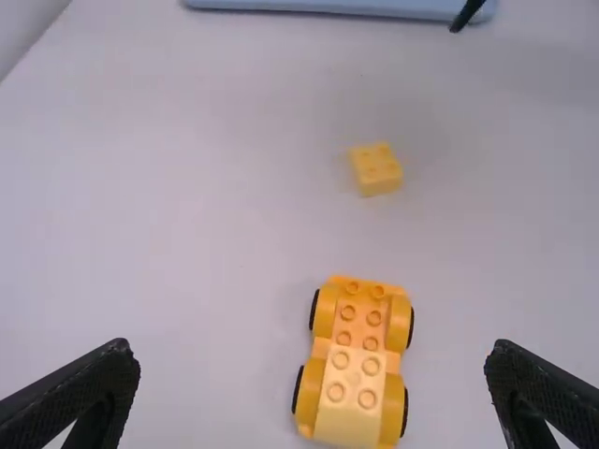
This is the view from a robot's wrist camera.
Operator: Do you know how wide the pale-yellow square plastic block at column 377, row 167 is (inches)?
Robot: 1.4 inches or so.
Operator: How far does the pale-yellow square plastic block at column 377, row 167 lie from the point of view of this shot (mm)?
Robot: It's 280 millimeters away.
